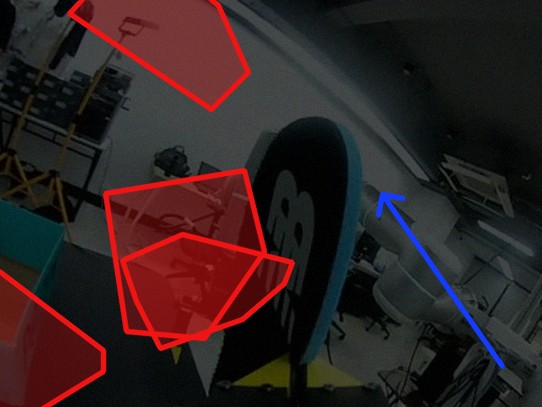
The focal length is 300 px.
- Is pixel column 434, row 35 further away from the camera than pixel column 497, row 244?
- No
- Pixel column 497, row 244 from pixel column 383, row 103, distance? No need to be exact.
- 14 feet
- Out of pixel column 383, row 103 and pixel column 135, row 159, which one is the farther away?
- Pixel column 383, row 103
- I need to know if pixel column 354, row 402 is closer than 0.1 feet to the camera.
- No
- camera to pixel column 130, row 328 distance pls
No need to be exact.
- 2 feet
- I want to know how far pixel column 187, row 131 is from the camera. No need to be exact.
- 11 feet
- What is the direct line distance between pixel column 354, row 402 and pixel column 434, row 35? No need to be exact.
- 13 feet
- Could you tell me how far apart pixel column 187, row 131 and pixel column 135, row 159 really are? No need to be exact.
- 2 feet
